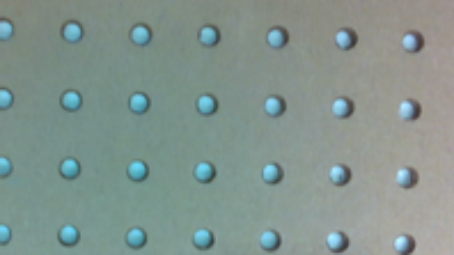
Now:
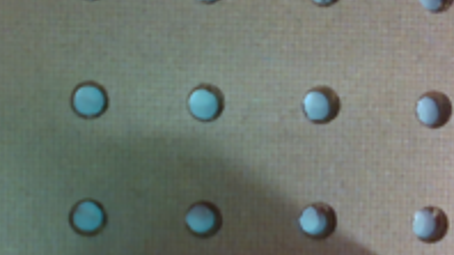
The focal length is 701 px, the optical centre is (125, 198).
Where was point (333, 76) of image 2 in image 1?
[345, 226]
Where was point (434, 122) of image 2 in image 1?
[405, 251]
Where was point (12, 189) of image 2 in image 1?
out of view
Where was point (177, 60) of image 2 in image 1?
[254, 217]
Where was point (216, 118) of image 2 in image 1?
[276, 249]
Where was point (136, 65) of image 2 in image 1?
[230, 219]
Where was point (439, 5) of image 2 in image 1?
[409, 183]
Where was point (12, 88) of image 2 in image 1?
[159, 233]
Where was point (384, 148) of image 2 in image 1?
out of view
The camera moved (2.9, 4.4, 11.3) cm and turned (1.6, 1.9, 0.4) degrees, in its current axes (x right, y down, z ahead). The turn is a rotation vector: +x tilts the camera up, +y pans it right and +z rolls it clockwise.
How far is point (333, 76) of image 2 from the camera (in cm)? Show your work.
In image 1: (345, 226)
Lens distortion: small
Without the rotation = (345, 226) rotated by (-1.6, -1.9, -0.4) degrees = (320, 244)
Parallax in y = 244 - 76 = 168 px
Pixels from centre = 244 - 198 = 46 px
Depth = (focal length × move down - pixels from centre × move ahead) / parallax = (701 × 4.4 - 46 × 11.3) / 168 = (3084.4 - 519.8) / 168 = 2564.6 / 168 = 15.3 cm
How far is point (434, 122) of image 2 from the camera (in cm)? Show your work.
In image 1: (405, 251)
Lens distortion: small
Without the rotation = (405, 251) rotated by (-1.6, -1.9, -0.4) degrees = (379, 268)
Parallax in y = 268 - 122 = 146 px
Pixels from centre = 268 - 198 = 70 px
Depth = (focal length × move down - pixels from centre × move ahead) / parallax = (701 × 4.4 - 70 × 11.3) / 146 = (3084.4 - 791) / 146 = 2293.4 / 146 = 15.7 cm
